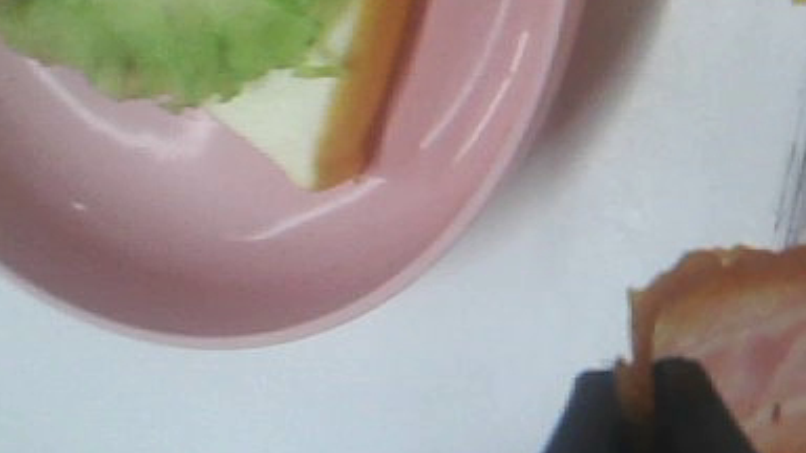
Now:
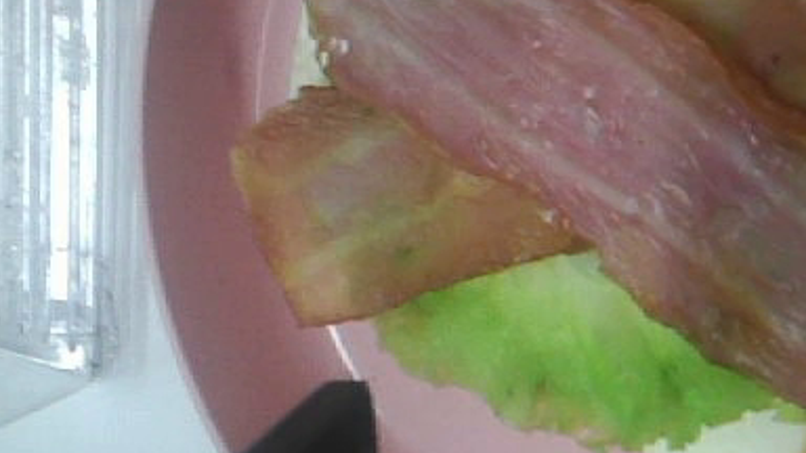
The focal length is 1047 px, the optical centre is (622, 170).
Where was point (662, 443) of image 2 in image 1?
[216, 97]
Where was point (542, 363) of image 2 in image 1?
[125, 40]
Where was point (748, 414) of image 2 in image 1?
[273, 71]
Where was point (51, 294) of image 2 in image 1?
out of view
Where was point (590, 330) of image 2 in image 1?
[160, 9]
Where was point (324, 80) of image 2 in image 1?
out of view
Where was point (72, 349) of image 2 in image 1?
out of view
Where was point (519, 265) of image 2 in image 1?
out of view
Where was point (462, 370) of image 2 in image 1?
[61, 49]
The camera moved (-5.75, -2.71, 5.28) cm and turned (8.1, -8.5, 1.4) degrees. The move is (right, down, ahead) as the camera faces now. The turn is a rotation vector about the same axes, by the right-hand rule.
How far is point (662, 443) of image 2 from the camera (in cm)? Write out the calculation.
Match in image 1: (216, 97)
Lens distortion: small
Corrected for the turn = (216, 97) rotated by (-8.1, 8.5, -1.4) degrees = (386, 253)
Shift in x = 386 − 662 = -276 px
Pixels from centre = 386 − 622 = -236 px
Depth = (focal length × move right − pixels from centre × move ahead) ÷ shift = (1047 × (-5.75) − (-236) × 5.28) ÷ (-276) = (-6020.25 − (-1246.08)) ÷ (-276) = -4774.17 ÷ (-276) = 17.3 cm
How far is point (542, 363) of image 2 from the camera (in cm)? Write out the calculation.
Match in image 1: (125, 40)
Lens distortion: small
Corrected for the turn = (125, 40) rotated by (-8.1, 8.5, -1.4) degrees = (306, 202)
Shift in x = 306 − 542 = -236 px
Pixels from centre = 306 − 622 = -316 px
Depth = (focal length × move right − pixels from centre × move ahead) ÷ shift = (1047 × (-5.75) − (-316) × 5.28) ÷ (-236) = (-6020.25 − (-1668.48)) ÷ (-236) = -4351.77 ÷ (-236) = 18.4 cm
